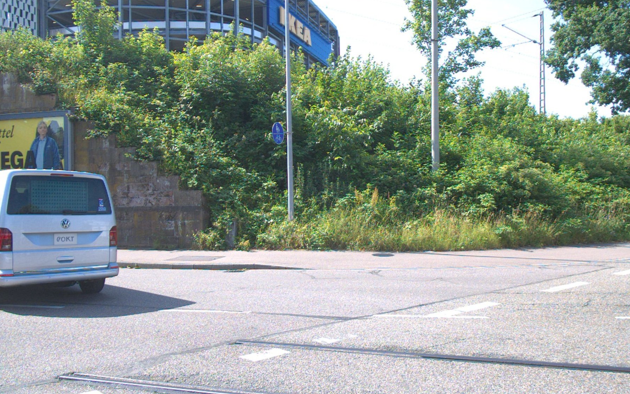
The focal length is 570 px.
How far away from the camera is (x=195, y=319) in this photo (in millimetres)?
7440

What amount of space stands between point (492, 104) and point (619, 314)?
26060mm

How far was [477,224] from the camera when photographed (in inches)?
685

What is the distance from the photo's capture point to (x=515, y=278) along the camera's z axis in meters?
11.0

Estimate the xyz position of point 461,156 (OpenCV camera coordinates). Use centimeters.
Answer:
(539, -142, 2070)

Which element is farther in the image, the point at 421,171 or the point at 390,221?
the point at 421,171

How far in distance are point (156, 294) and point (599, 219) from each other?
16013 millimetres

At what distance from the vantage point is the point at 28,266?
786cm

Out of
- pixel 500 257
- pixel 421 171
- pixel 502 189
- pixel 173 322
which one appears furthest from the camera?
pixel 421 171

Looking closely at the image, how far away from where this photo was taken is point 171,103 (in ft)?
68.4

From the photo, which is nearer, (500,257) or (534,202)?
(500,257)

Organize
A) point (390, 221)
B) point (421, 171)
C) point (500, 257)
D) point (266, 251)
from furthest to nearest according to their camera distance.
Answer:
point (421, 171) → point (390, 221) → point (266, 251) → point (500, 257)

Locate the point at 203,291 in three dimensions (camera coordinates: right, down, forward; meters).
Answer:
(-1.91, 1.55, 9.84)

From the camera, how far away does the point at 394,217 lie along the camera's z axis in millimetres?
17550

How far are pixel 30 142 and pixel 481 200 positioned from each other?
1450 centimetres

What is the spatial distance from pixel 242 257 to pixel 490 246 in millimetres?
7390

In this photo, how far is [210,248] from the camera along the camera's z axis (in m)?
16.4

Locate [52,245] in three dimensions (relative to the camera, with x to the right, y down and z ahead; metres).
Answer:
(-3.62, 0.63, 7.93)

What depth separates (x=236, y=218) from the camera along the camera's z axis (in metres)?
16.9

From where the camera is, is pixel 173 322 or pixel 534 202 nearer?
pixel 173 322

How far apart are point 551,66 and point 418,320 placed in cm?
3456

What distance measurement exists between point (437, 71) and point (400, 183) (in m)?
9.99

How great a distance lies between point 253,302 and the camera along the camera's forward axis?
868 cm
